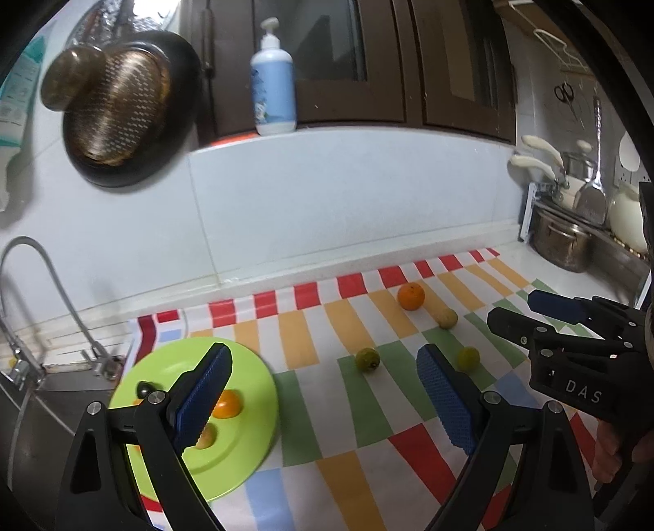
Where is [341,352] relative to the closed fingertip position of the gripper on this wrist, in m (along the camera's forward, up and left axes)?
(0.167, -0.057, -0.022)

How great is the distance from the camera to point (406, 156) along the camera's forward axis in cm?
35.9

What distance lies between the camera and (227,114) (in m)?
0.31

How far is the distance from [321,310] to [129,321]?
0.33 meters

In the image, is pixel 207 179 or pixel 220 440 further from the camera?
pixel 207 179

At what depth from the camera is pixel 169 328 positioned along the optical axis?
344mm

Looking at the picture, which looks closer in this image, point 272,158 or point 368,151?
point 272,158

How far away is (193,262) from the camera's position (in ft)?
1.13

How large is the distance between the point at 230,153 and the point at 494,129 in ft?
2.02

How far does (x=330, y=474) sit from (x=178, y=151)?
399 mm

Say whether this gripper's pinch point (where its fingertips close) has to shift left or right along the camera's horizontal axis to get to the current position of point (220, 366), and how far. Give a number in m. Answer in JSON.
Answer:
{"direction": "left", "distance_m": 0.044}

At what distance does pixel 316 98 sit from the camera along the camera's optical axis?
336 millimetres

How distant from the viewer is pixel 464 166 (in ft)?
1.30

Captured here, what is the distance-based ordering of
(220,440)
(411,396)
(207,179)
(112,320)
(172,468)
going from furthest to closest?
(112,320), (207,179), (411,396), (220,440), (172,468)

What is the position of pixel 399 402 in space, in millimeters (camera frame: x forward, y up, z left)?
(228, -129, -78)

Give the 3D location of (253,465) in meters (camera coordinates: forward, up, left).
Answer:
(0.163, -0.160, 0.060)

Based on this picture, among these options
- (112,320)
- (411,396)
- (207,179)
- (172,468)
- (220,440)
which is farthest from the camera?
(112,320)

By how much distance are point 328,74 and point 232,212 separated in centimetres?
28.8

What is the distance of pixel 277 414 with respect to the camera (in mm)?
210

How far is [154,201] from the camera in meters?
0.28

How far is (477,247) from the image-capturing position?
485 millimetres

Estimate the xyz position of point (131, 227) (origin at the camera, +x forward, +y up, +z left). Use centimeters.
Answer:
(28.3, 7.4, 28.3)

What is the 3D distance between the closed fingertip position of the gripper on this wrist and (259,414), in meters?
0.14

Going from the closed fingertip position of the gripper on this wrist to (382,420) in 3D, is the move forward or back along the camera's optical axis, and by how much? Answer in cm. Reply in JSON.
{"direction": "forward", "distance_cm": 8.2}

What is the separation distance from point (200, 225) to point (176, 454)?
0.33m

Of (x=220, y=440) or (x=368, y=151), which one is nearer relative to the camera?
(x=220, y=440)

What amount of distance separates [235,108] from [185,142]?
0.354 feet
